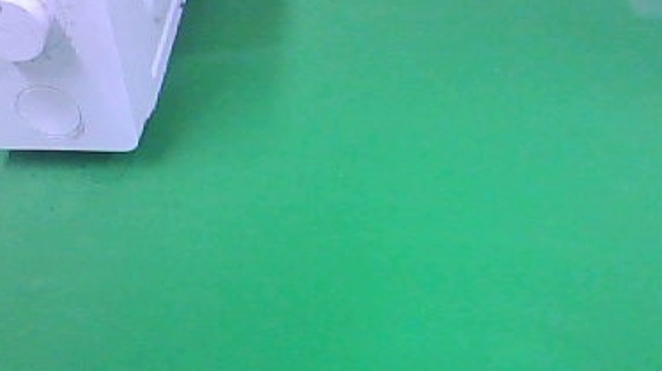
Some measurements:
I'm wondering how far the round button at 45,108 is from the microwave at 16,4. Give it in centimetres. Roughly is fine. Answer: 8
Estimate depth: the microwave. Give it in centimetres. Roughly is fine. Answer: 44
How about the round button at 45,108, does it exceed 2 cm across? Answer: Yes
Looking at this photo, what's the depth of the round button at 45,108? Give it in centimetres. Roughly is fine. Answer: 51
